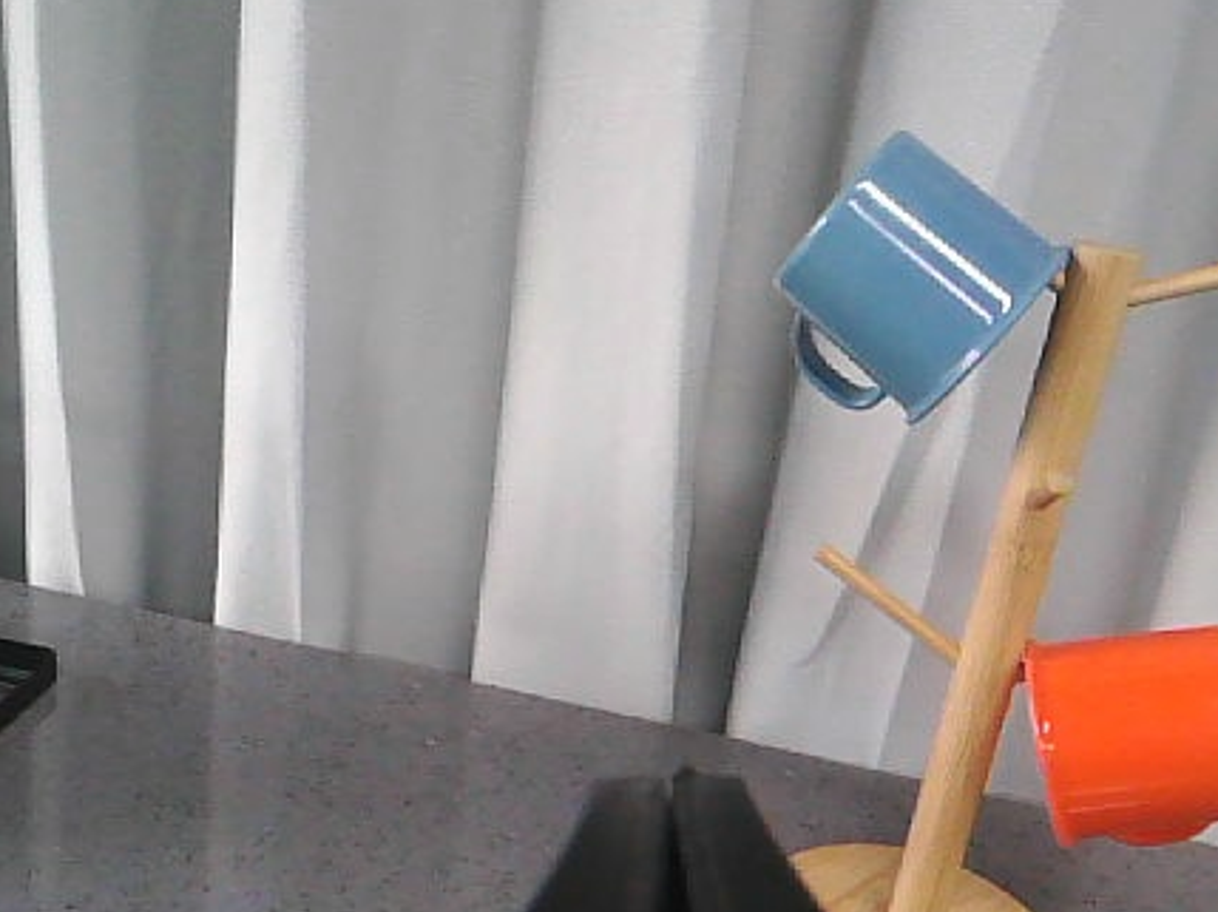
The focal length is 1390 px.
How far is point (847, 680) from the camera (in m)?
0.679
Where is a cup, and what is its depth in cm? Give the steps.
Location: (915, 274)
Endpoints: (818, 219), (983, 354)
Size in the image = sqrt((983 - 818)^2 + (354 - 219)^2) = 213 px
Physical size: about 6.6 cm
Distance = focal length * physical size / size in the image = 1390 * 6.6 / 213 = 43.1 cm
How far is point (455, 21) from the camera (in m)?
0.609
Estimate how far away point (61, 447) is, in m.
0.692
